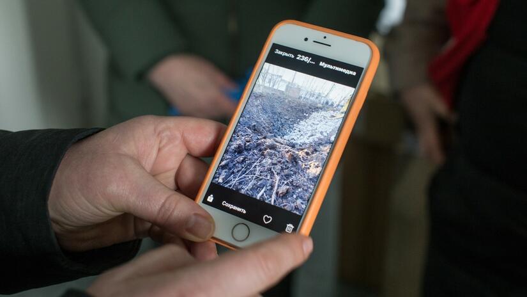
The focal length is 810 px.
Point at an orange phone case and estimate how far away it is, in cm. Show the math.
Location: (337, 143)
Endpoints: (234, 248), (352, 35)
Apparent size = √((352 − 234)² + (248 − 35)²) = 244 px
Physical size ≈ 13.6 cm
Distance from the camera = focal length × physical size / apparent size = 810 × 13.6 / 244 = 45.1 cm
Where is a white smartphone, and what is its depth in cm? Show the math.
Location: (288, 134)
Endpoints: (230, 247), (338, 32)
Apparent size = √((338 − 230)² + (247 − 32)²) = 241 px
Physical size ≈ 13.7 cm
Distance from the camera = focal length × physical size / apparent size = 810 × 13.7 / 241 = 46.0 cm
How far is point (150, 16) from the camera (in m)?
0.65
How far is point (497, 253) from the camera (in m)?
0.51
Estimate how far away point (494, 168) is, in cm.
51.1
